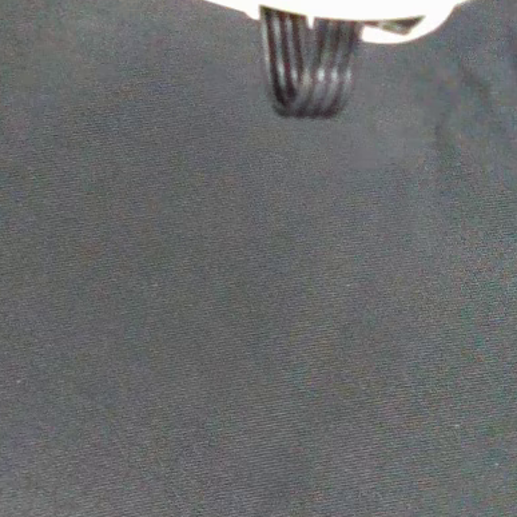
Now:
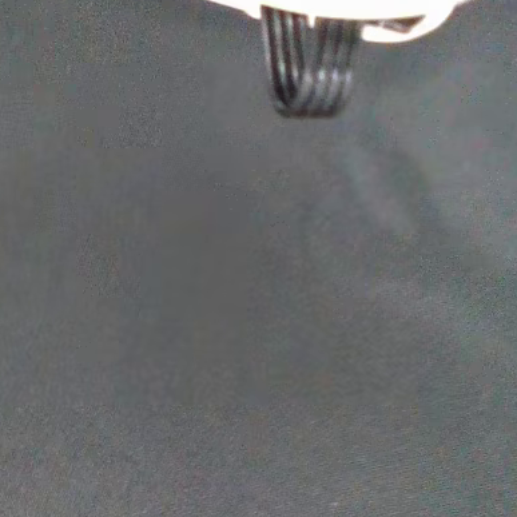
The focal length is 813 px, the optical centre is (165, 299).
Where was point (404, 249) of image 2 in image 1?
out of view
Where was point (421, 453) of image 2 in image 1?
out of view
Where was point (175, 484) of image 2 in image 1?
[289, 381]
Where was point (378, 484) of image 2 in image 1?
[501, 395]
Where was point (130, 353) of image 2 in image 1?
[247, 240]
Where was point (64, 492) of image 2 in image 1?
[171, 382]
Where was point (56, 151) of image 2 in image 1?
[180, 18]
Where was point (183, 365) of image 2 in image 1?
[303, 257]
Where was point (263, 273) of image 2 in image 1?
[393, 165]
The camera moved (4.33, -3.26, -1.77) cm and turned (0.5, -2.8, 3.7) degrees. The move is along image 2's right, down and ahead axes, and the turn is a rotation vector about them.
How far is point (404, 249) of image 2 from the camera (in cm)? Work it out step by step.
In image 1: out of view, so can't triangulate
Depth: about 24.9 cm
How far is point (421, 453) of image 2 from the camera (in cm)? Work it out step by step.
In image 1: out of view, so can't triangulate
Depth: about 24.3 cm
